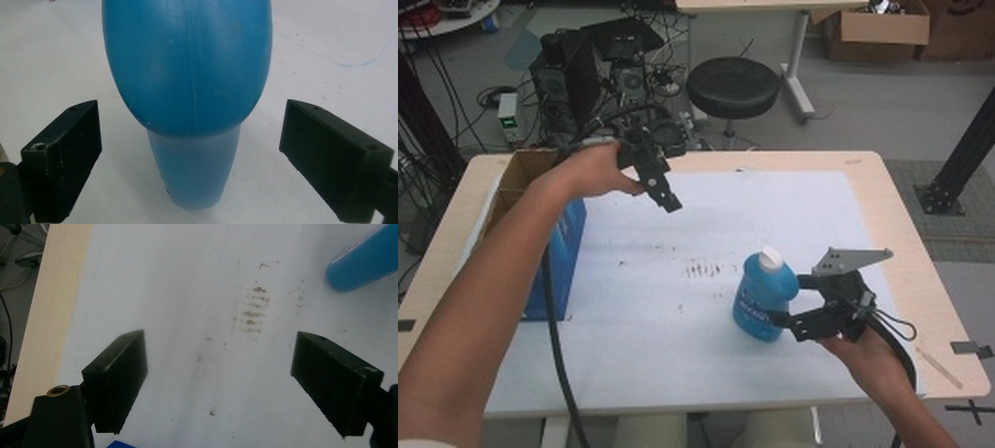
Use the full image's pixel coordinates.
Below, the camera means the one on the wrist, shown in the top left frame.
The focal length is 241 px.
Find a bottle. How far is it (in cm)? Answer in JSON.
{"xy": [187, 51], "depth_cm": 5.9}
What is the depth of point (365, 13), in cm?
27.2
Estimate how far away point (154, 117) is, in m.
0.066
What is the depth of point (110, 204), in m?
0.191
